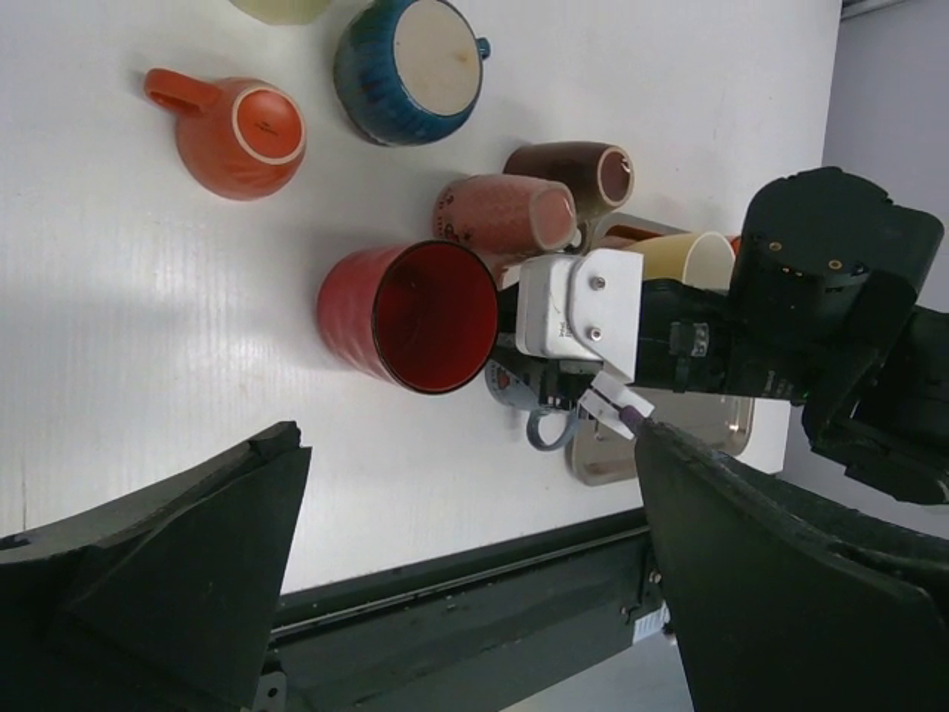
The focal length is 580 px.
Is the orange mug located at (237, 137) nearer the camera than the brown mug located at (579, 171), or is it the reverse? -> Going with the orange mug.
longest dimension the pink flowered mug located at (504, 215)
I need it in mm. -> Looks like 100 millimeters.
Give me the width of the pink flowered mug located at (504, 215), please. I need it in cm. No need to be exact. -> Around 6 centimeters across.
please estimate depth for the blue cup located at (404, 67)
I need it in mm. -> 321 millimeters or so.
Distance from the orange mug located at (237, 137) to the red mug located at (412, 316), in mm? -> Roughly 168 millimeters in a straight line.
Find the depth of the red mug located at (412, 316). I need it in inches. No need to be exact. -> It's about 16 inches away.
